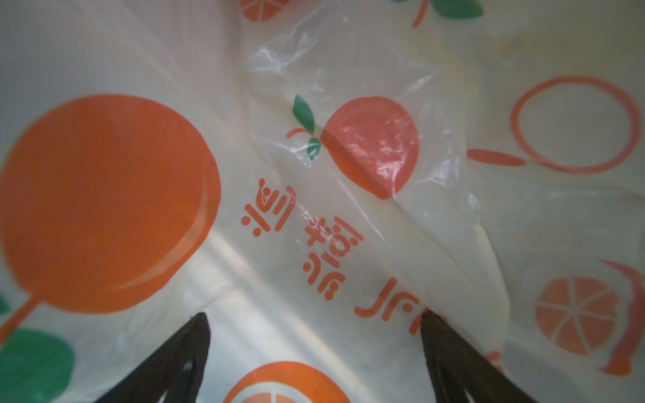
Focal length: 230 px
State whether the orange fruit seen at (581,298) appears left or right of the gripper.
right
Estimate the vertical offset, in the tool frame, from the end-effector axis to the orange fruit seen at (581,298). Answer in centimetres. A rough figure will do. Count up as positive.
2
